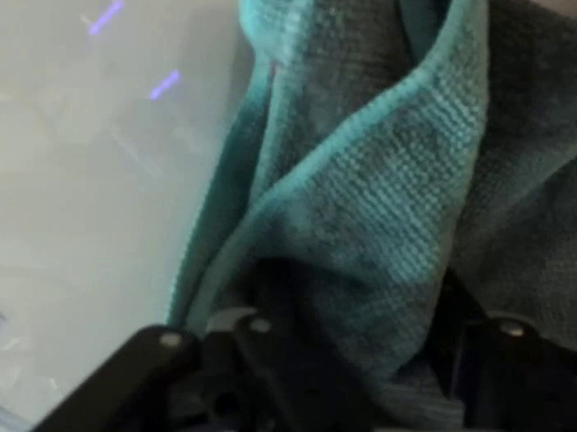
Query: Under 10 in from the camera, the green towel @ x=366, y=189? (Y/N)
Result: Y.
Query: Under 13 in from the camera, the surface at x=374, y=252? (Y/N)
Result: Y.
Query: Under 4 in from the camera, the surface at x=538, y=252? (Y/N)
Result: N.
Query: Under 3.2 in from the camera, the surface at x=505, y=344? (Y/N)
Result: N.
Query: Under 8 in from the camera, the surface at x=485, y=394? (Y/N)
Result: Y.
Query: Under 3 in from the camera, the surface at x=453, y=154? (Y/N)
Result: N.
